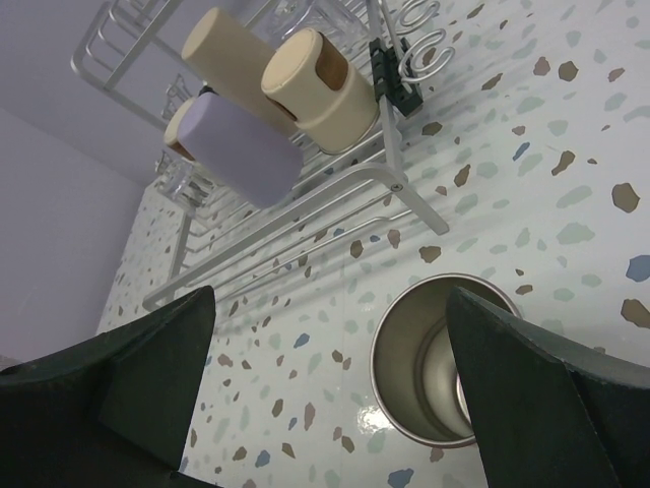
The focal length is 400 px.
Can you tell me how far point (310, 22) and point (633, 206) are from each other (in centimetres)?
29.1

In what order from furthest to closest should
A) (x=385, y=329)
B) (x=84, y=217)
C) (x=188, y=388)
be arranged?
(x=84, y=217)
(x=385, y=329)
(x=188, y=388)

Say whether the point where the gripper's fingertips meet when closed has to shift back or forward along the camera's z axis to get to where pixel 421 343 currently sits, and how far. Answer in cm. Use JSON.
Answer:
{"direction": "forward", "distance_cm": 7.6}

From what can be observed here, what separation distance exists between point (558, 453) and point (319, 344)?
281mm

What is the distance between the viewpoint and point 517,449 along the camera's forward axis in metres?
0.09

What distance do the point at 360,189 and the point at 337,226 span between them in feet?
0.14

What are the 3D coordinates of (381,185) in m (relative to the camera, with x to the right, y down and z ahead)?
(0.046, -0.061, 0.380)

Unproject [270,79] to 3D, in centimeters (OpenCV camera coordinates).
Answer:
(-5.1, -13.9, 32.6)

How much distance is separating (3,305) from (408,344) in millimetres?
751

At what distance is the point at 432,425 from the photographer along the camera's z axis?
19.8cm

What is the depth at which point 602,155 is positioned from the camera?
0.25 m

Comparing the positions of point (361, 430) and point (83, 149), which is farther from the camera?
point (83, 149)

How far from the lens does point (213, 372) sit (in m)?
0.43

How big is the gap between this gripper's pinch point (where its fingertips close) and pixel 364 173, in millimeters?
130

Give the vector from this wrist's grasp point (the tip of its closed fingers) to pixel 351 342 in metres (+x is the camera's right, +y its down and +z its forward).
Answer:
(0.017, 0.056, 0.174)

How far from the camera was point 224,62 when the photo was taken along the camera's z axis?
15.00 inches

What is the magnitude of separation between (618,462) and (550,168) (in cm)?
25.1

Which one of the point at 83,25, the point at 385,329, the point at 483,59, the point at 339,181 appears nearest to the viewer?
the point at 385,329

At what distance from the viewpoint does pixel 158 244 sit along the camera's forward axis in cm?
70.5

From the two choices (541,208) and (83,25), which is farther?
(83,25)

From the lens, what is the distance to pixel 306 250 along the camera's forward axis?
1.361 feet

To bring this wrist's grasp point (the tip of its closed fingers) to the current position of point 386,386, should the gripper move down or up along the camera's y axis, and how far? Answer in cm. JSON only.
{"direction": "down", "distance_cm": 5.0}

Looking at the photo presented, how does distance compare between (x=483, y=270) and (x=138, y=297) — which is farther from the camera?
(x=138, y=297)

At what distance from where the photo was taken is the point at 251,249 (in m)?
0.47

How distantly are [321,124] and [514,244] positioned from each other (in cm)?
18.0

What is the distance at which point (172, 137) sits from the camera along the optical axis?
45.4 centimetres

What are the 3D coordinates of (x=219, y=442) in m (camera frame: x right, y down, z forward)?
(-0.108, 0.183, 0.378)
